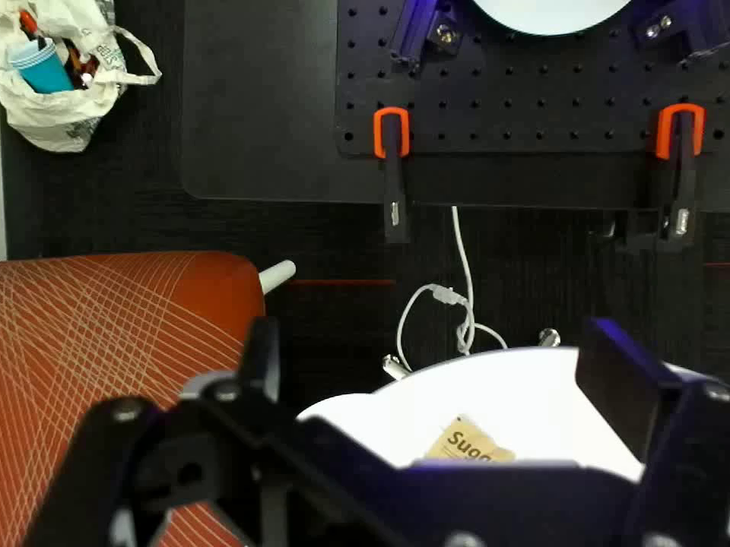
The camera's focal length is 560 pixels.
the depth at the spot at pixel (290, 435)?
A: 9.3 centimetres
B: 5.2 centimetres

A

need distance the spot at pixel (528, 258) to the spot at pixel (290, 435)
A: 117.9 centimetres
B: 224.4 centimetres

A

From where this photo was taken, how far away is the spot at pixel (528, 258)?
A: 55.4 centimetres
B: 121.4 centimetres
C: 82.0 centimetres
D: 179.8 centimetres

B

Give me the depth of the spot at pixel (287, 134).
A: 48.6 centimetres
B: 100.0 centimetres

A

Nearer to camera: the spot at pixel (614, 415), or the spot at pixel (339, 110)?
A: the spot at pixel (339, 110)
B: the spot at pixel (614, 415)

B

